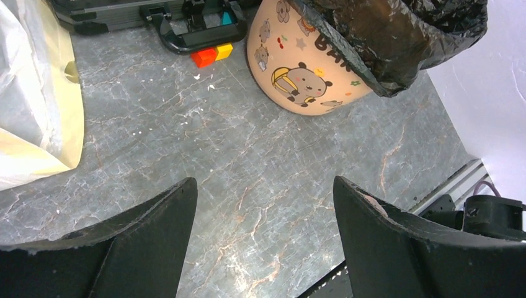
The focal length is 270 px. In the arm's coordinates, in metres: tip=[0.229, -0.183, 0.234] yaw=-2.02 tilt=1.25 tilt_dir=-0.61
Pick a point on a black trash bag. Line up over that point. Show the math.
Black trash bag: pixel (393, 37)
Going straight down, the gripper lands at: (190, 216)
Error right in the picture ≈ 0.131 m
Error up in the picture ≈ 0.147 m
Picture right, in the arm's axes = (cos(yaw), sin(yaw)) = (cos(-2.02), sin(-2.02)) = (-0.434, -0.901)
Picture up, in the arm's axes = (-sin(yaw), cos(yaw)) = (0.901, -0.434)
Move = error right × picture right + error up × picture up = 0.131 × (-0.434, -0.901) + 0.147 × (0.901, -0.434) = (0.076, -0.182) m
Target = tip + move = (0.229, -0.183) + (0.076, -0.182) = (0.305, -0.365) m
Length of the move = √(0.076² + (-0.182)²) = 0.197 m
Already lined up (within 0.02 m)? 0.197 ≥ 0.02, so no
